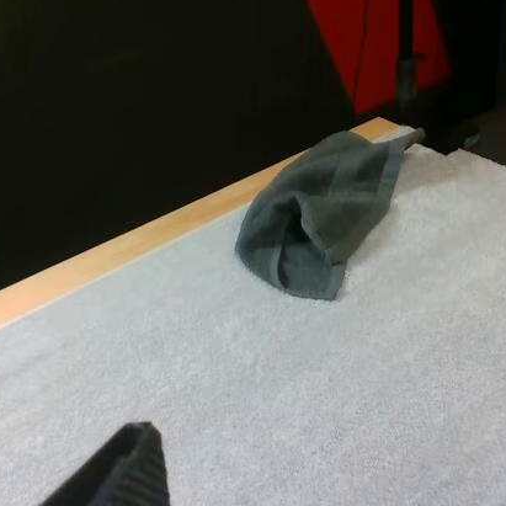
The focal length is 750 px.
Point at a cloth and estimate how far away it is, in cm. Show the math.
Position in the image: (302, 229)
Endpoints: (284, 170), (374, 225)
Apparent size = √((374 − 284)² + (225 − 170)²) = 105 px
Physical size ≈ 10.9 cm
Distance = focal length × physical size / apparent size = 750 × 10.9 / 105 = 77.9 cm
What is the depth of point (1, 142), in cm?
103.1
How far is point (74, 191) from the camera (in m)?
1.125
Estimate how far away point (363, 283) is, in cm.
68.7
